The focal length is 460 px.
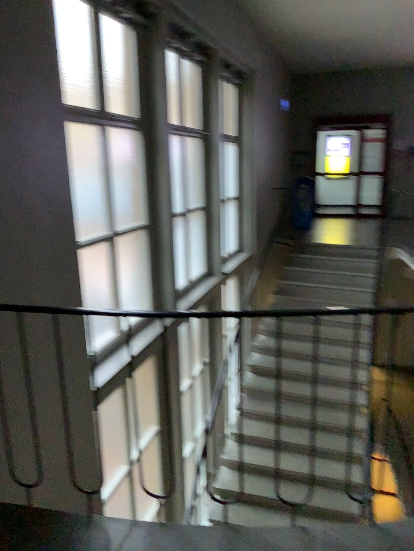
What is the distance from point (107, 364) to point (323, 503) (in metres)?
1.98

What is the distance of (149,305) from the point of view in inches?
175

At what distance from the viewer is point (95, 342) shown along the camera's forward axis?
3.38 metres

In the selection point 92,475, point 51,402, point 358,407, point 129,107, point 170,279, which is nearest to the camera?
point 358,407

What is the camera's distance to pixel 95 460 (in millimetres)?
3010

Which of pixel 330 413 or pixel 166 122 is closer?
pixel 330 413

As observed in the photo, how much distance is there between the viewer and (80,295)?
9.53ft

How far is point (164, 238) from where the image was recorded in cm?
425

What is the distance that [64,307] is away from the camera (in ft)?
6.61

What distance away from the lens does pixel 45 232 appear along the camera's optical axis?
7.91 feet

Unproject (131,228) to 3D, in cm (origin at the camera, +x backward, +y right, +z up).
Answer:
(-422, -69, 38)

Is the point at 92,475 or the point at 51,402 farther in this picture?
the point at 92,475

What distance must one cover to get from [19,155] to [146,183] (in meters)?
2.03

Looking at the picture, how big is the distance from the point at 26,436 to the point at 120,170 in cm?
236

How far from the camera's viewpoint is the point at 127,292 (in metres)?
4.36

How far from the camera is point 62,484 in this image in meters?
2.67

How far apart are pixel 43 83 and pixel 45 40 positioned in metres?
0.22

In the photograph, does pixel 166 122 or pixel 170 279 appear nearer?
pixel 166 122

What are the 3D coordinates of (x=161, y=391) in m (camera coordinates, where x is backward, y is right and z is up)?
(-4.48, -0.43, -1.20)

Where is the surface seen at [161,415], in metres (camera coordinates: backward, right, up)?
(-4.50, -0.43, -1.43)

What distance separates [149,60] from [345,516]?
3610 millimetres

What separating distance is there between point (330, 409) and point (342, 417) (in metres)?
0.06

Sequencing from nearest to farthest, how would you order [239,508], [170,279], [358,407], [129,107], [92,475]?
[358,407] → [239,508] → [92,475] → [129,107] → [170,279]
